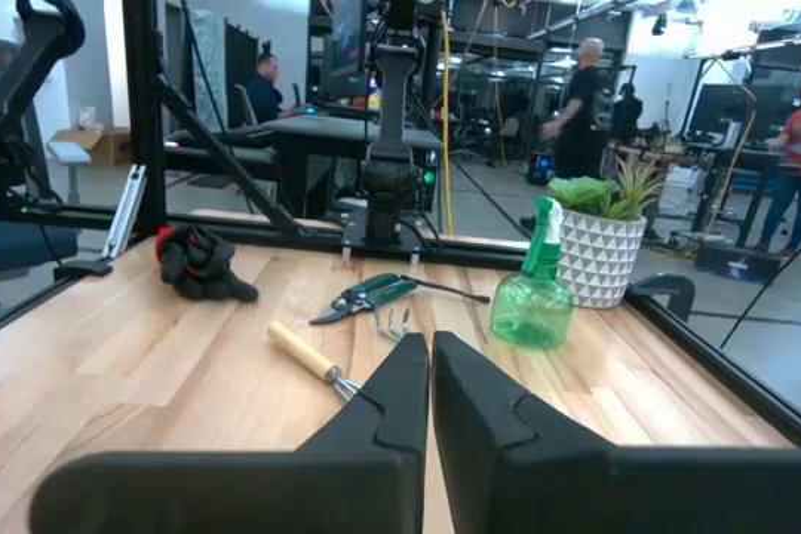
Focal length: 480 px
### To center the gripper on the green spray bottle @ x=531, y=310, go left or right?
Right

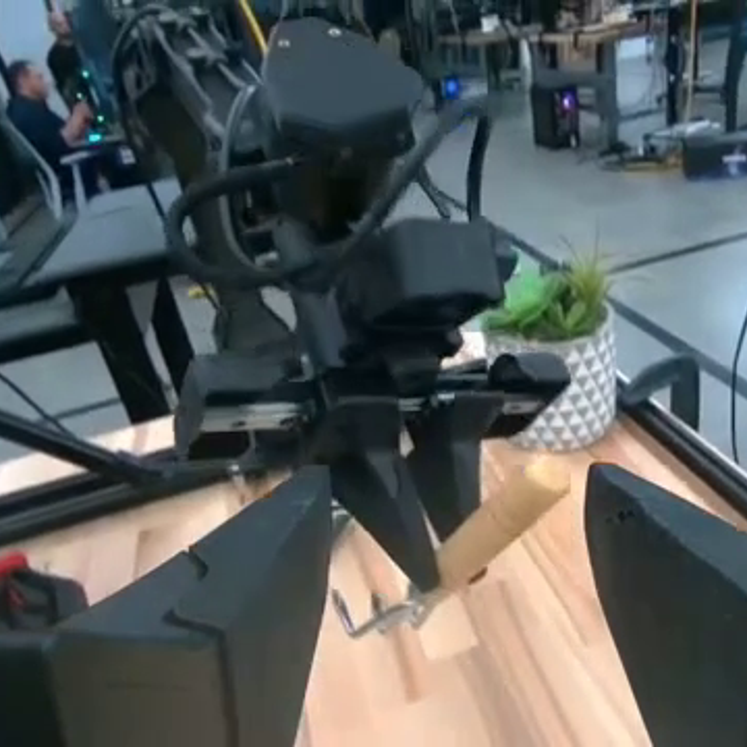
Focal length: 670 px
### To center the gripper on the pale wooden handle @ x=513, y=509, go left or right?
Right

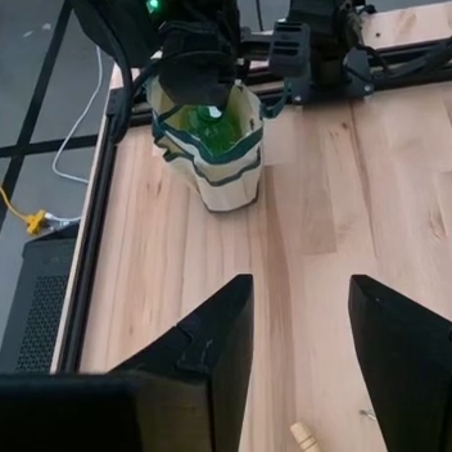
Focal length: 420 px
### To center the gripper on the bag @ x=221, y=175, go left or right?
Left

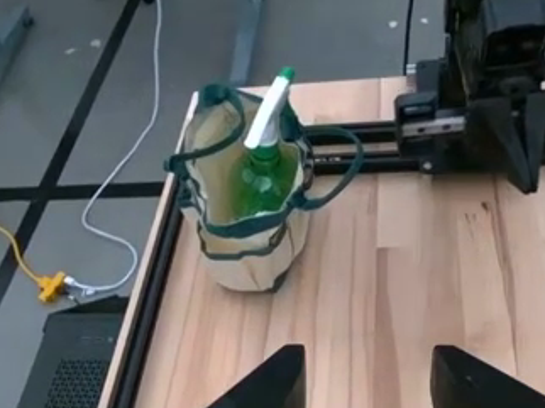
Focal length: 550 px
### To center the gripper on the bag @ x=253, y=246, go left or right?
Left

